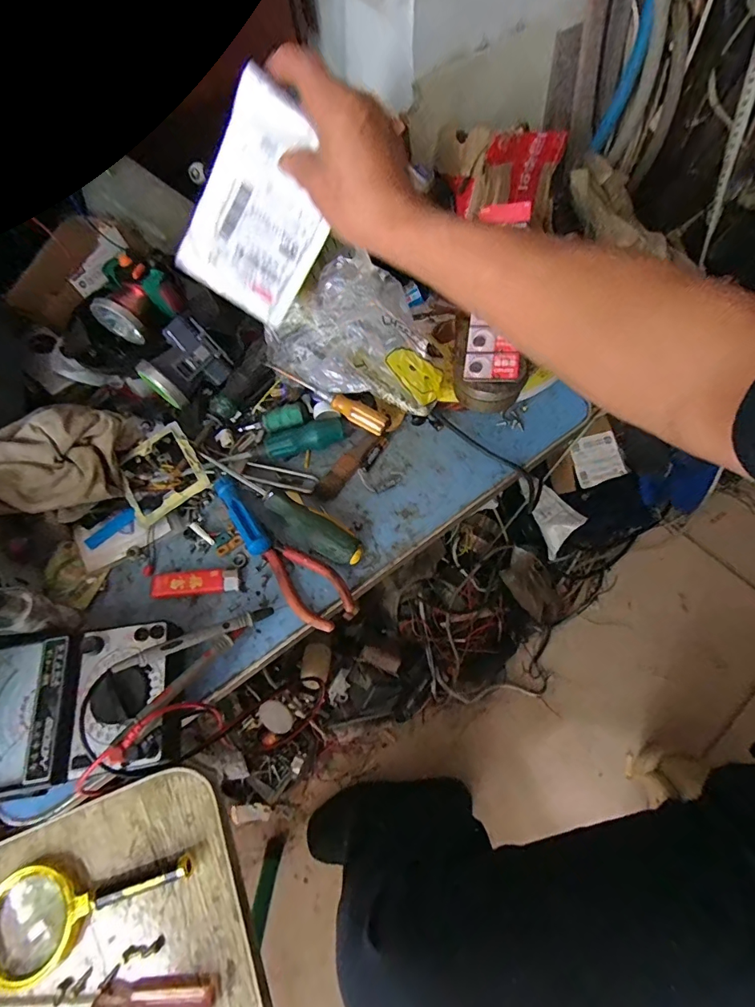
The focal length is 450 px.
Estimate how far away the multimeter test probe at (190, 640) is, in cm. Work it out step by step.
Opposite edges: (107, 671), (274, 610)
True size across the line of sight ≈ 15.1 cm
Size in pixels = √((274 − 107)² + (671 − 610)²) = 178 px
Distance from the camera = focal length × true size ÷ size in pixels = 450 × 15.1 ÷ 178 = 38.2 cm
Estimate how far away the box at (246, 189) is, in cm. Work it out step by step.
Opposite edges: (297, 105), (227, 301)
True size across the line of sight ≈ 18.9 cm
Size in pixels = √((297 − 227)² + (301 − 105)²) = 208 px
Distance from the camera = focal length × true size ÷ size in pixels = 450 × 18.9 ÷ 208 = 40.9 cm
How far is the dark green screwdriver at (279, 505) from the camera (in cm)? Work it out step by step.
Opposite edges: (222, 474), (362, 547)
True size across the line of sight ≈ 15.5 cm
Size in pixels = √((362 − 222)² + (547 − 474)²) = 158 px
Distance from the camera = focal length × true size ÷ size in pixels = 450 × 15.5 ÷ 158 = 44.1 cm
